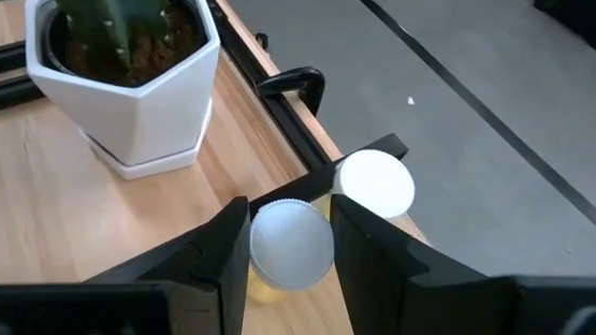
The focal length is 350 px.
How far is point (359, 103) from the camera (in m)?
1.509
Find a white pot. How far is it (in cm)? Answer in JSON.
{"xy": [143, 122], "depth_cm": 25.0}
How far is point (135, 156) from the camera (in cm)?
29.9
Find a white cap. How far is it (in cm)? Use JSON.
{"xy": [291, 234], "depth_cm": 10.2}
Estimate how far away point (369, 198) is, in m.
0.116
